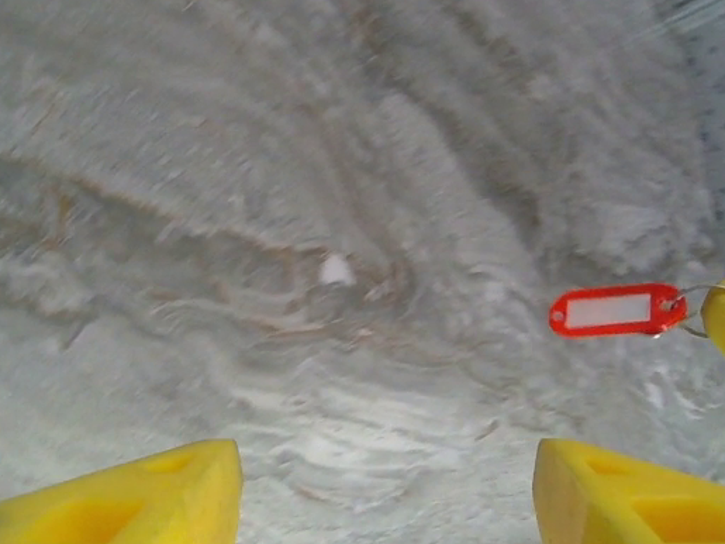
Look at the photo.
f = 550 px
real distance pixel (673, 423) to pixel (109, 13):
0.550 m
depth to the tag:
0.196 m
